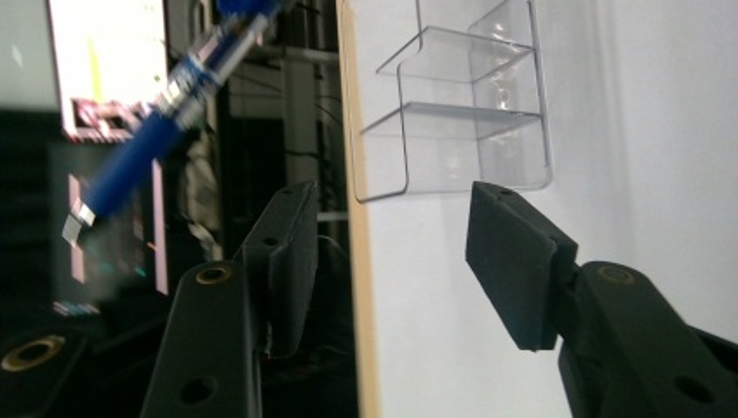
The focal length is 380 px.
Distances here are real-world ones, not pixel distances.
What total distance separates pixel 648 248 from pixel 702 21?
97mm

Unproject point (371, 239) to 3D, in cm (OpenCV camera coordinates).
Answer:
(0.5, 3.6, 43.0)

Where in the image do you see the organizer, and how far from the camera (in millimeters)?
(469, 112), 198 millimeters

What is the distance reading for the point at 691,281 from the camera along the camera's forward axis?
160 mm

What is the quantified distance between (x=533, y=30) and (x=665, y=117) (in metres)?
0.095

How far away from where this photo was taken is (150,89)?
3.608 feet

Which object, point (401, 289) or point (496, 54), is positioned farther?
point (401, 289)

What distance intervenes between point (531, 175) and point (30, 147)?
1.881 metres

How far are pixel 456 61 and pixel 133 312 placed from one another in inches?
62.59

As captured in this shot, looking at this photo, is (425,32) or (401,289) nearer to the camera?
(425,32)

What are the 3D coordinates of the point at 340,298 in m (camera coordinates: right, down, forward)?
(-0.132, 0.439, 1.831)

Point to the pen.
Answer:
(155,138)

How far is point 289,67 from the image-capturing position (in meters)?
1.604

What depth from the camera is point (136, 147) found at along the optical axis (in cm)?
12.0

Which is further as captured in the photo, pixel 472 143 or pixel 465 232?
pixel 465 232

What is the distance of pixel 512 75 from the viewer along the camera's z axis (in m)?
0.215

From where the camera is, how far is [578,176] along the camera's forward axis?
0.204m

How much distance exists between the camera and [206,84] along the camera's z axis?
0.116 meters

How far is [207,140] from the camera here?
1.069 m
